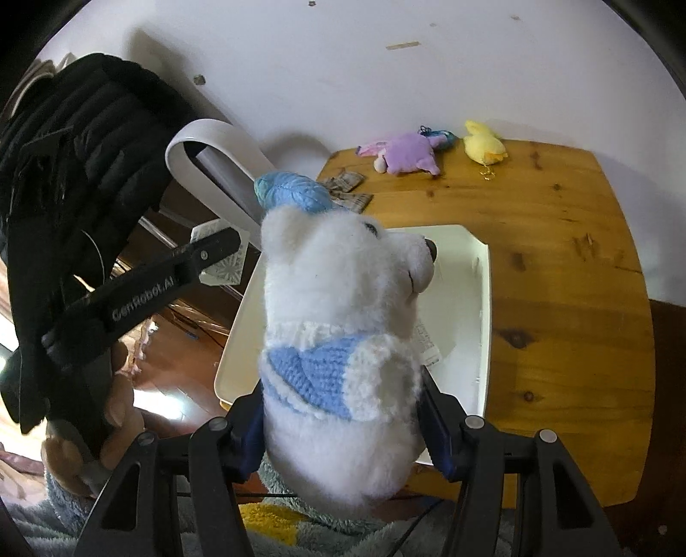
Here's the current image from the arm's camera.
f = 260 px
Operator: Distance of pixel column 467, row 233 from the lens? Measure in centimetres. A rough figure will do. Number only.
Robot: 26
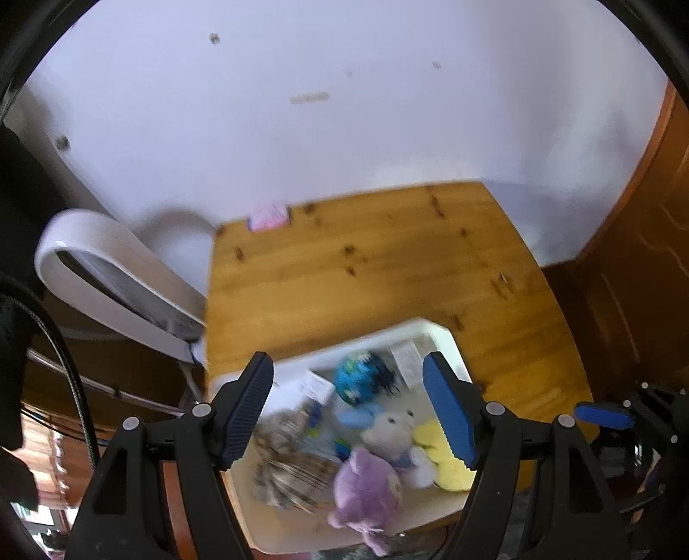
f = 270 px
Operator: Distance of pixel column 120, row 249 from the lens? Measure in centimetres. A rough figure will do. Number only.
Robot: 28
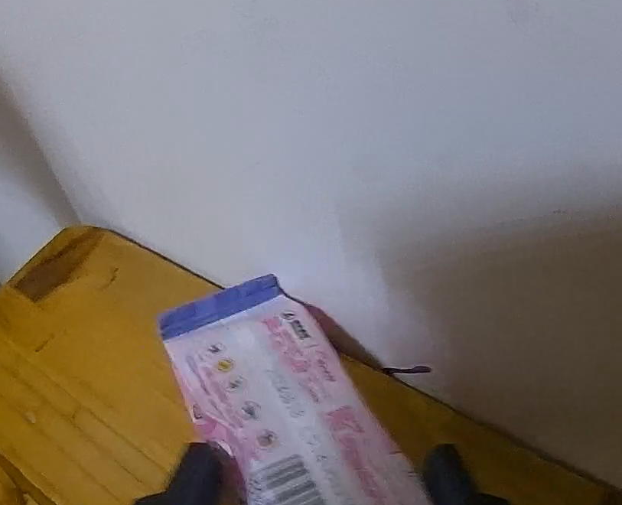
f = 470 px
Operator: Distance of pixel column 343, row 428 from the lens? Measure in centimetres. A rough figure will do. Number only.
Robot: 11
